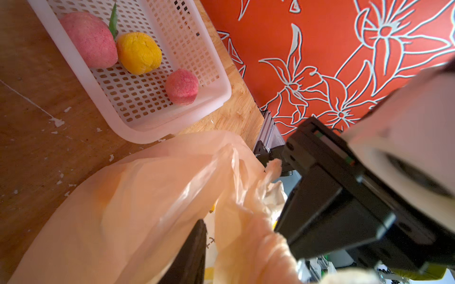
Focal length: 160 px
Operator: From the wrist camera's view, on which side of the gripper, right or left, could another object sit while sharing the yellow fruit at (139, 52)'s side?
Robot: Left
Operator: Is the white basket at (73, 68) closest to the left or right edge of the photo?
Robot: Left
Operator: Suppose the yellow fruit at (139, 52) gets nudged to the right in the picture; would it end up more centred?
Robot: Yes
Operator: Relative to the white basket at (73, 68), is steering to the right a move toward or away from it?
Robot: Away from
